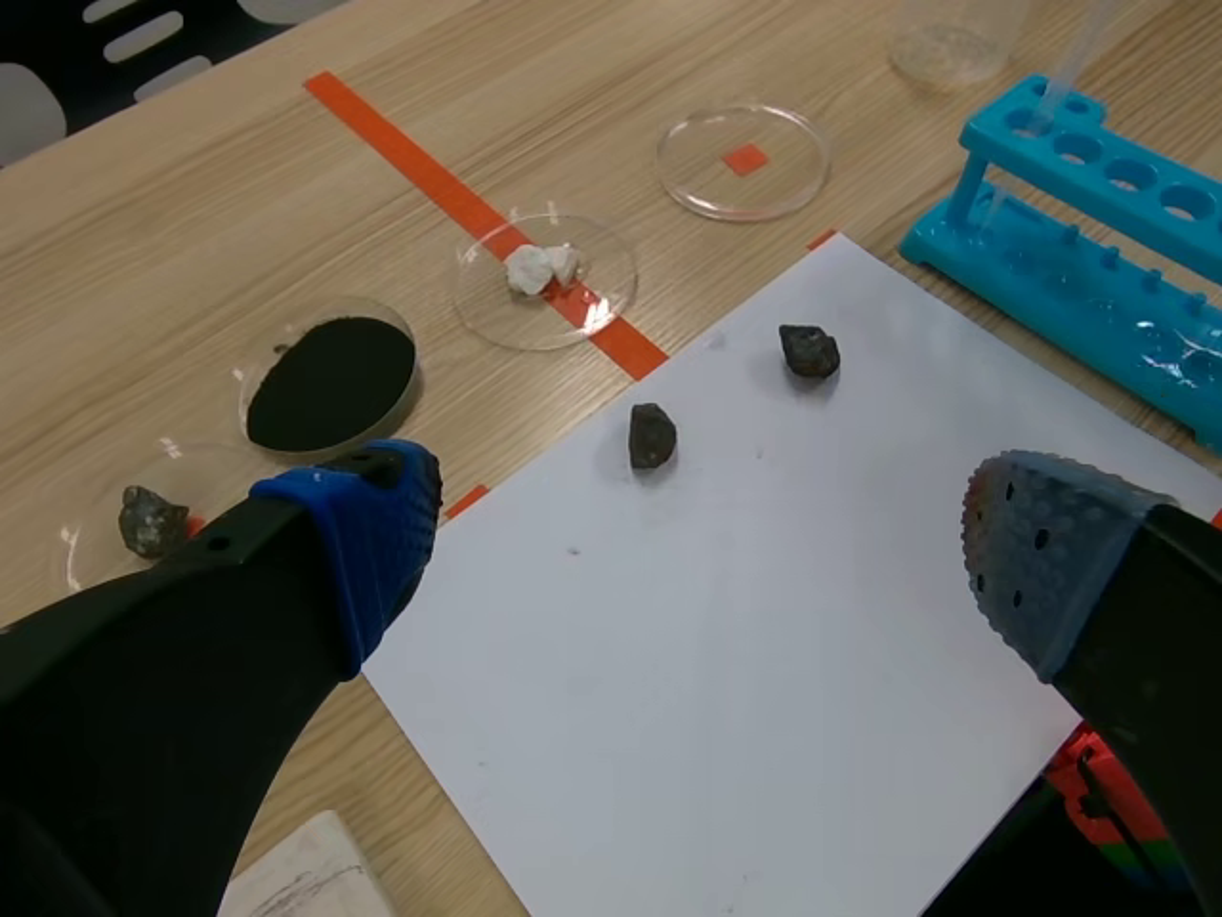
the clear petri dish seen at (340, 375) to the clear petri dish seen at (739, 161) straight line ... 24 centimeters
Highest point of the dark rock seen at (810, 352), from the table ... 2 centimeters
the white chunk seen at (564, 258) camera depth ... 36 centimeters
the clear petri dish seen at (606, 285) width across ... 9 centimeters
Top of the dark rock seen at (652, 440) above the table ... 2 centimeters
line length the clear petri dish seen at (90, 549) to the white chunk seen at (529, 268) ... 23 centimeters
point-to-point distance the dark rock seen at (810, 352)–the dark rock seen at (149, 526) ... 28 centimeters
